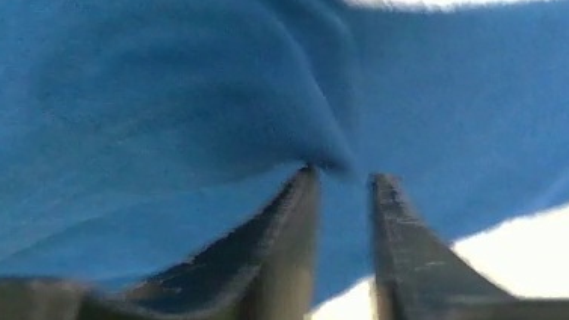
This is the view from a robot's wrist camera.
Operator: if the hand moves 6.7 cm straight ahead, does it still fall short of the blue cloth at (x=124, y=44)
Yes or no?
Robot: no
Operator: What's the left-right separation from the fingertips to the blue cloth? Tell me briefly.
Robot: Looks like 5.9 cm to the left.
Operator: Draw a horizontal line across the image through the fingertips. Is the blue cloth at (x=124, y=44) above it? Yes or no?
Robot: Yes.
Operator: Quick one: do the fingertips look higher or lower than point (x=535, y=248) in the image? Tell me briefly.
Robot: The fingertips are higher in the image.
